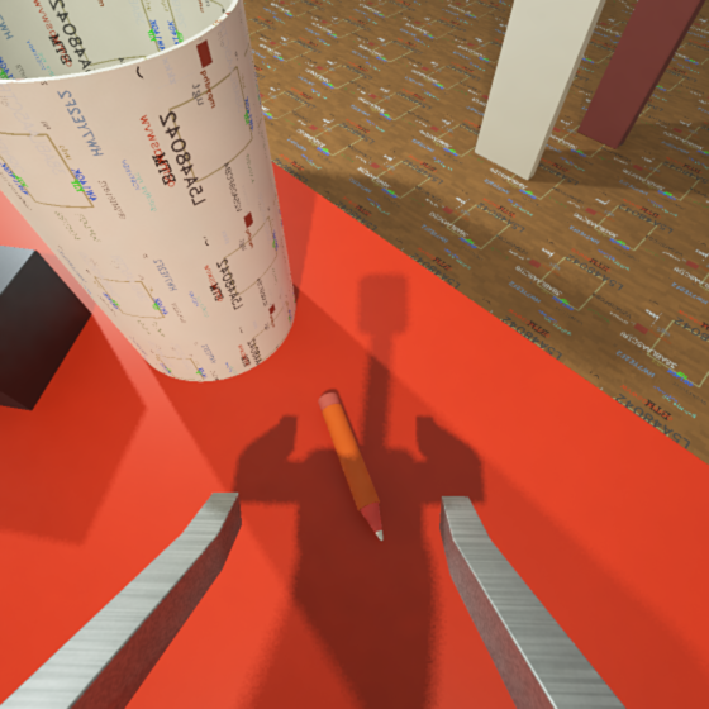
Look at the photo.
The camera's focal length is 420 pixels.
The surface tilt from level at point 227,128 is 90°.
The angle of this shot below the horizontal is 58°.
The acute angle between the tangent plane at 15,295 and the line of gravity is 0°.
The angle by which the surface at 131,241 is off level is 90°.
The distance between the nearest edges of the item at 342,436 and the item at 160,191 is 4.9 cm.
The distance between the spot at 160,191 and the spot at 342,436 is 14.9 cm.
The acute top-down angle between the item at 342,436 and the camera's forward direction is 21°.
